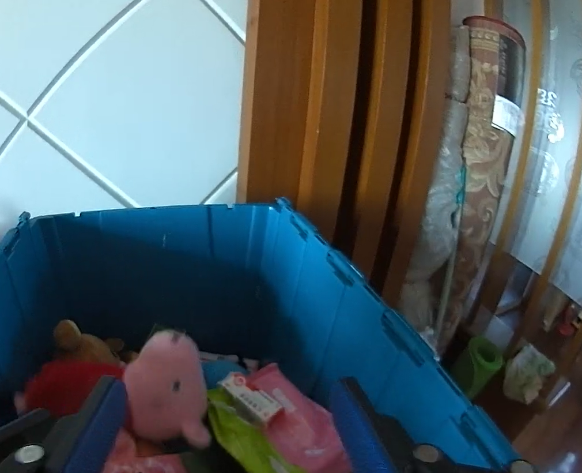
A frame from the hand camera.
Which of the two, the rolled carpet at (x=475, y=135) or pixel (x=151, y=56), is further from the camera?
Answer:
the rolled carpet at (x=475, y=135)
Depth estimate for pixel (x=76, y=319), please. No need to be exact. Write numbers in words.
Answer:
four hundred ninety-five millimetres
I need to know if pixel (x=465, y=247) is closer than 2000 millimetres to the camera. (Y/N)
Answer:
Y
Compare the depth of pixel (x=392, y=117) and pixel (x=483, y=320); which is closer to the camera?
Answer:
pixel (x=392, y=117)
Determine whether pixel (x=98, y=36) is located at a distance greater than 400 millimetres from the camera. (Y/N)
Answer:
Y
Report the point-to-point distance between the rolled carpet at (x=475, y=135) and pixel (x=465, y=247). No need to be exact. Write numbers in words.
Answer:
three hundred twenty-seven millimetres
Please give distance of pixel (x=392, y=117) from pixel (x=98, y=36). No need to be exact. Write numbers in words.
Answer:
six hundred twenty-four millimetres
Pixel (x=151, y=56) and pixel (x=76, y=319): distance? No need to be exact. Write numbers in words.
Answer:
five hundred nineteen millimetres
